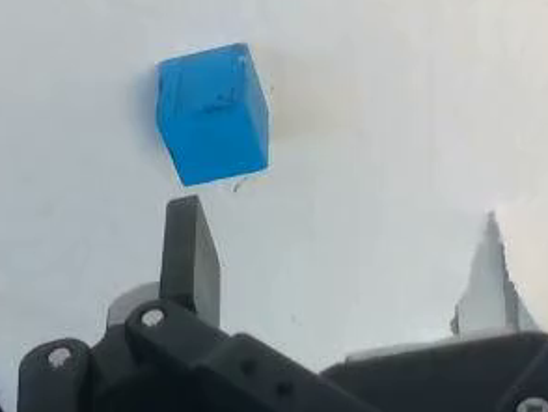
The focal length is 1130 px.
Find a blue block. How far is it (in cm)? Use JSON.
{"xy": [215, 112], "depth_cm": 58.7}
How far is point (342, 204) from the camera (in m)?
0.689
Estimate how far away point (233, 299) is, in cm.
75.4
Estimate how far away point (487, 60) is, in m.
0.610
